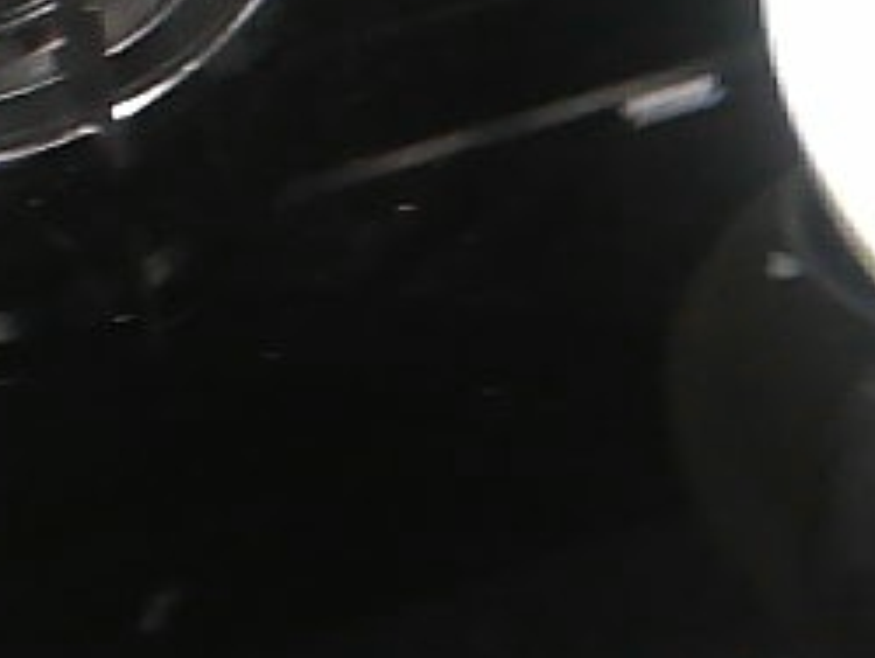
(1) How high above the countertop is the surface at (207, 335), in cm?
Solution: 0.0
